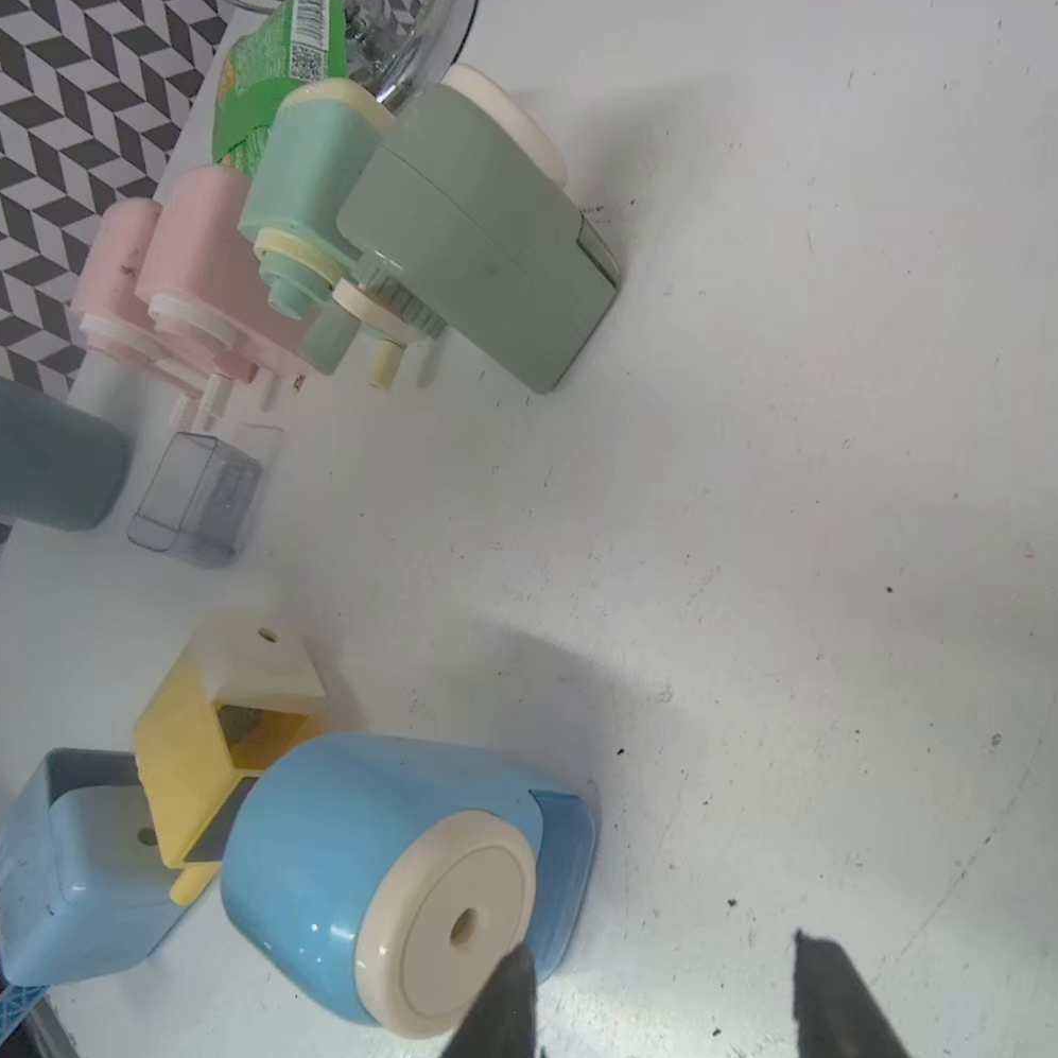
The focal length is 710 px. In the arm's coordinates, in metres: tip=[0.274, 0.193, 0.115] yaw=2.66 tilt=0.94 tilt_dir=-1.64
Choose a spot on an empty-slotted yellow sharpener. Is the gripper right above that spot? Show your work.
Empty-slotted yellow sharpener: pixel (185, 746)
Going straight down, the gripper lands at: (822, 914)
Offset right in the image ≈ -0.213 m
Offset up in the image ≈ 0.045 m
Image right, in the arm's axes = (cos(yaw), sin(yaw)) = (cos(2.66), sin(2.66)) = (-0.886, 0.463)
Image up, in the arm's axes = (-sin(yaw), cos(yaw)) = (-0.463, -0.886)
Move = offset right * image right + offset up * image up = -0.213 * (-0.886, 0.463) + 0.045 * (-0.463, -0.886) = (0.168, -0.138) m
Target = tip + move = (0.274, 0.193) + (0.168, -0.138) = (0.442, 0.055) m
Distance to move = sqrt(0.168^2 + (-0.138)^2) = 0.217 m
Lined up (within 0.02 m)? 0.217 >= 0.02, so no
